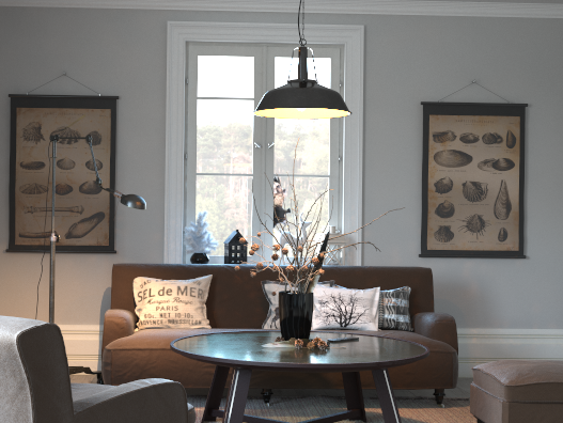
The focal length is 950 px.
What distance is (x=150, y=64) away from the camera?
6.84m

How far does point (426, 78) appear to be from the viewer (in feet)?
23.1

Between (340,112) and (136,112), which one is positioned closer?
(340,112)

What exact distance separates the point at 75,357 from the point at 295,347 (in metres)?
2.57

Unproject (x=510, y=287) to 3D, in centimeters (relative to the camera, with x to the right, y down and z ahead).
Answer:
(168, 56, 708)

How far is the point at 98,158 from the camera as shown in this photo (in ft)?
22.2

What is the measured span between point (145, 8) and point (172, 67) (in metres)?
0.48

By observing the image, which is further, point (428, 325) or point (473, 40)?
point (473, 40)

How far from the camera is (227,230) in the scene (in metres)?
6.93

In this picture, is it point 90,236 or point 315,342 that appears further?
point 90,236

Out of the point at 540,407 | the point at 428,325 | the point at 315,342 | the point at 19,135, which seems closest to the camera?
the point at 540,407

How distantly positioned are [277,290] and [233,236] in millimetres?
795

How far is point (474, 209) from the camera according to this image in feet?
23.0

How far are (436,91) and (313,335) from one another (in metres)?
2.58

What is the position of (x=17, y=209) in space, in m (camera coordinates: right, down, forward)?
(-1.89, -0.01, 6.69)

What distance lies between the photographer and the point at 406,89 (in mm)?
7025

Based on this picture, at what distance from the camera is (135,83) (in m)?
6.82

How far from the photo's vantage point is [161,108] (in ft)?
22.4

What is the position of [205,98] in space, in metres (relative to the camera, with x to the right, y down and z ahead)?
(-0.56, -0.83, 6.92)

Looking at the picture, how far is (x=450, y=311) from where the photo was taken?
7035 millimetres

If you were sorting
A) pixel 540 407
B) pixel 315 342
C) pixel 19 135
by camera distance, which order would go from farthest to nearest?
pixel 19 135 → pixel 315 342 → pixel 540 407

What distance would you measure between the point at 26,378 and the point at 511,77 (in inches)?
204

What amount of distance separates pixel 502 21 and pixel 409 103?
919 mm
